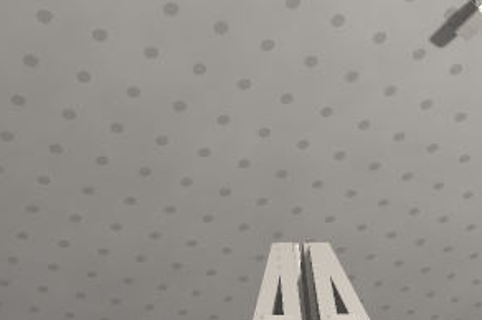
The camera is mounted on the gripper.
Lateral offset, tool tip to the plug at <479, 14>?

right 137 millimetres

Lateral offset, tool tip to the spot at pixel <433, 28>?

right 115 millimetres

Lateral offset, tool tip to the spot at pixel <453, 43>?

right 131 millimetres

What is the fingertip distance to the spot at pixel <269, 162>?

354 millimetres

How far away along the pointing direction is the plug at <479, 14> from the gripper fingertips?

274 millimetres

